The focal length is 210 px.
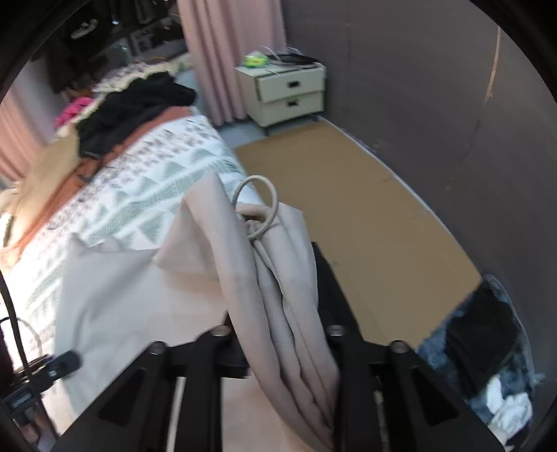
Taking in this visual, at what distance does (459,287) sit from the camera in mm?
758

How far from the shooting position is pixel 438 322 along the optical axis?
0.694 meters

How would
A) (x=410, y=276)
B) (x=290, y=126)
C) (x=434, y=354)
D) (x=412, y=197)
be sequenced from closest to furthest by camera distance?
(x=434, y=354), (x=410, y=276), (x=412, y=197), (x=290, y=126)

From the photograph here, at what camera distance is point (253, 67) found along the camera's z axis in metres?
1.151

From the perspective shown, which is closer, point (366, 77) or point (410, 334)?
point (410, 334)

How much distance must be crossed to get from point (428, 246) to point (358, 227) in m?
0.369

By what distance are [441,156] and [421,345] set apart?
2.896 ft

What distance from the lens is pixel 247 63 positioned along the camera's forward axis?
1142mm

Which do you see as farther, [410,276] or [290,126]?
[290,126]

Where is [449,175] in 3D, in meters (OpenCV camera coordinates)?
(0.853, -0.321, 0.847)

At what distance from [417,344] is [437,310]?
6.84 inches

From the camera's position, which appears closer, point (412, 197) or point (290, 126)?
point (412, 197)

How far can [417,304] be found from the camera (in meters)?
0.756

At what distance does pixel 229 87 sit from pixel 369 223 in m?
1.267

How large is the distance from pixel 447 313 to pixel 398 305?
251mm

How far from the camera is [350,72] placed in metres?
1.029

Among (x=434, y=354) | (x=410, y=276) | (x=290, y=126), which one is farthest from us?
(x=290, y=126)

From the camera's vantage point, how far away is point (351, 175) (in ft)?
3.903

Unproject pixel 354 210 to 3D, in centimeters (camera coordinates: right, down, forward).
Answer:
(36.4, -14.4, 105.3)

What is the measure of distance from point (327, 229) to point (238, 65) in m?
1.258

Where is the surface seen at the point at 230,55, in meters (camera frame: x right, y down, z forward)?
(-0.329, -1.211, 1.063)

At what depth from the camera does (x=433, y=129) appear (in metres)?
0.804

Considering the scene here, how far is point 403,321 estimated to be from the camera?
0.728 metres
